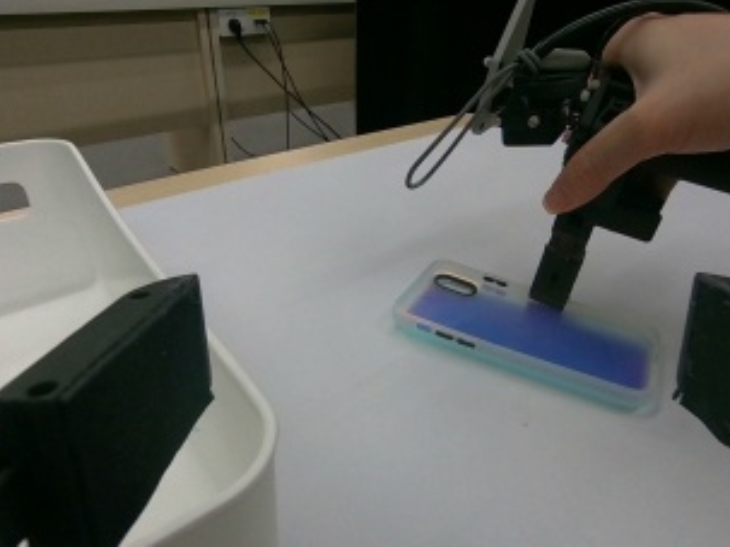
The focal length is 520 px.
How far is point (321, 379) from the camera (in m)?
0.274
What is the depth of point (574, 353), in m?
0.299
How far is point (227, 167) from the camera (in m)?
0.574
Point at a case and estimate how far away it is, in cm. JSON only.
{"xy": [531, 338], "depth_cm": 30.9}
